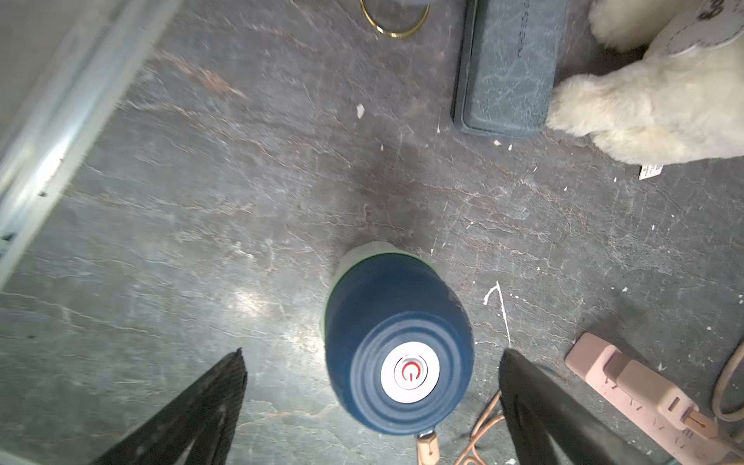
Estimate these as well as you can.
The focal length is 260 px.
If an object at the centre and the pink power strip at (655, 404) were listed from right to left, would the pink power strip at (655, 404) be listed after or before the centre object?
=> Before
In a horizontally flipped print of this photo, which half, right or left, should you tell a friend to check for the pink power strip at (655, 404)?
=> Left
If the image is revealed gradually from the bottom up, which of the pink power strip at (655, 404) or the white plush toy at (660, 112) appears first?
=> The pink power strip
